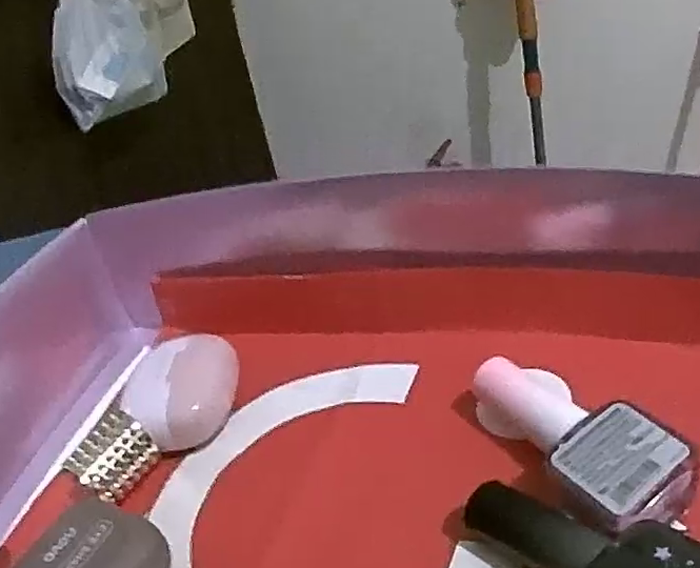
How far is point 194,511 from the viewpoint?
0.677ft

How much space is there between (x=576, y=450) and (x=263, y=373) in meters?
0.138

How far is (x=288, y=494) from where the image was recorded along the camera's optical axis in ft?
0.665

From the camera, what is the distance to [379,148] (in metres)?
1.547

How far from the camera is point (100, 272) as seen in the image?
1.010 feet

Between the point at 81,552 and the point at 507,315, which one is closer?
the point at 81,552

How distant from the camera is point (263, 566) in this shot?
17.9cm

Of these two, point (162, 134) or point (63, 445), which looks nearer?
point (63, 445)

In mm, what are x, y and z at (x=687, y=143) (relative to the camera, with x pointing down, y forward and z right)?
(-336, 1217, 684)

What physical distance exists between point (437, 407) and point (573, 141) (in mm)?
1254

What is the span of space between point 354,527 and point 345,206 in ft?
0.400

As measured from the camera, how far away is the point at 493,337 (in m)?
0.240

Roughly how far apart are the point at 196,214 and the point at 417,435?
0.456 ft

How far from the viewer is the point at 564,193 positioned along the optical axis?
0.213m

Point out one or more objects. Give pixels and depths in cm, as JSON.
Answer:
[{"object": "pink nail polish bottle", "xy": [591, 440], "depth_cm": 16.3}]

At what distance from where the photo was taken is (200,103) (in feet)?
4.552

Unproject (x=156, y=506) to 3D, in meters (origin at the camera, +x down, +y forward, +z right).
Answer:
(0.075, 0.213, -0.071)
